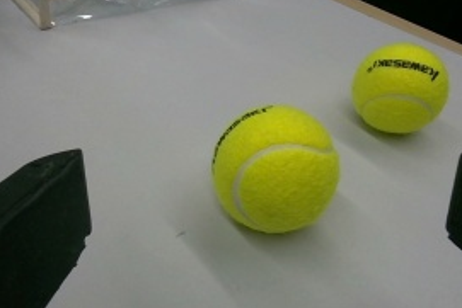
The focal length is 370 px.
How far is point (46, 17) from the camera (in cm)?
34.5
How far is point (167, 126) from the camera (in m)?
0.27
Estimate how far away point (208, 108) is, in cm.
28.7
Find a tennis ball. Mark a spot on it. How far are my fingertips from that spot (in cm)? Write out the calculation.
Where the fingertips would meet: at (265, 162), depth ≈ 11.2 cm
Tennis ball: at (275, 160), depth ≈ 16.6 cm
Forward = object depth − fingertip depth = 16.6 − 11.2 = 5.4 cm
Right of the fingertips ≈ 0.9 cm
Down from the fingertips ≈ 0.2 cm
Total distance = √(forward² + right² + down²) = √(5.4² + 0.9² + 0.2²) = 5.5 cm
